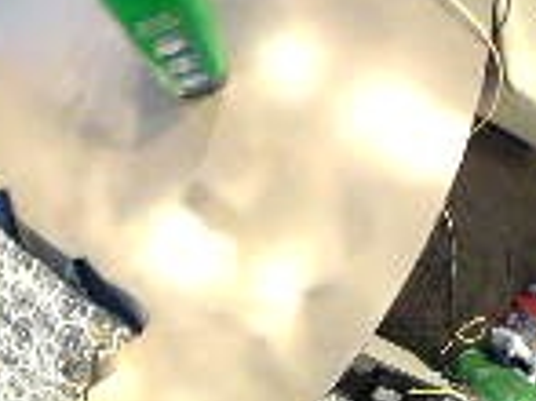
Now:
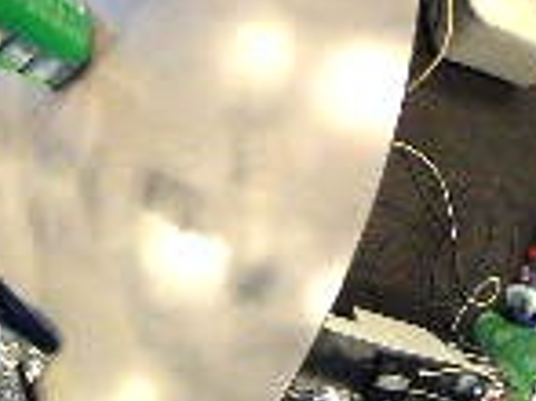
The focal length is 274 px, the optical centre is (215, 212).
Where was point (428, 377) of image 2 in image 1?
[417, 395]
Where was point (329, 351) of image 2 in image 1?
hidden
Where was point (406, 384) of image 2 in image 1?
[397, 399]
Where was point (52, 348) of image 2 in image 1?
[138, 331]
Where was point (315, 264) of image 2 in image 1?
[374, 284]
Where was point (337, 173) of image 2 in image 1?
[407, 216]
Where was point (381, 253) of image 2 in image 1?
hidden
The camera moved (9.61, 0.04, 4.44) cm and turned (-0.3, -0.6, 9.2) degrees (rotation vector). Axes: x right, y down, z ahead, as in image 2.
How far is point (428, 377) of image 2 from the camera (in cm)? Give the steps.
Same point in image 1: (417, 395)
Lens distortion: too large to triangulate
Depth ≈ 46.1 cm
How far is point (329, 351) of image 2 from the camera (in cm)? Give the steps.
Same point in image 1: hidden, so can't triangulate
Depth ≈ 50.6 cm
